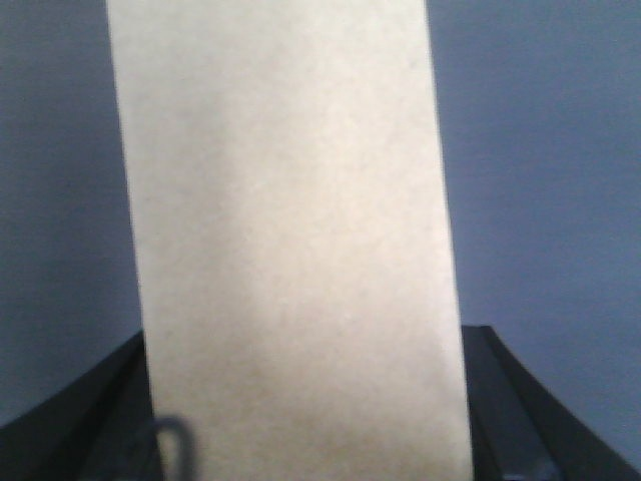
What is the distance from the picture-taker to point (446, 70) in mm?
382

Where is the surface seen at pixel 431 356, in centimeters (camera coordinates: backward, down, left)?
(-8.0, 2.2, -2.0)

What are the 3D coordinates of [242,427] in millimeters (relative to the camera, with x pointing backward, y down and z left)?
(-80, 33, 10)

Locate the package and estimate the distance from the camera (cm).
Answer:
(291, 252), 8.0 cm

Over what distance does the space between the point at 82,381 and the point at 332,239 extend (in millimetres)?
49

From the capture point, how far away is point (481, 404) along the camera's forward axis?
80 millimetres

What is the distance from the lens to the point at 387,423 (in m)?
0.08

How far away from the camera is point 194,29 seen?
3.21 inches

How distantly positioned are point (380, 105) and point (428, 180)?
0.01 meters

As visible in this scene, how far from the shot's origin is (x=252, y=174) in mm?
81

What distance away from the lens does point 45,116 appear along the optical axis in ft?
1.04

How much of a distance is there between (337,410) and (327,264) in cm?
2.3

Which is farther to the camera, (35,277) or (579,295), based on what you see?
(579,295)

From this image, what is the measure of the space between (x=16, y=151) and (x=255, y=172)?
0.29 metres

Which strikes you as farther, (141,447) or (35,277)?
(35,277)

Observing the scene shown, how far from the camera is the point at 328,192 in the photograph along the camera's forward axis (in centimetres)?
8.0

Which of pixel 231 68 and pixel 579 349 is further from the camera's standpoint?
pixel 579 349

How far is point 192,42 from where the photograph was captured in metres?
0.08
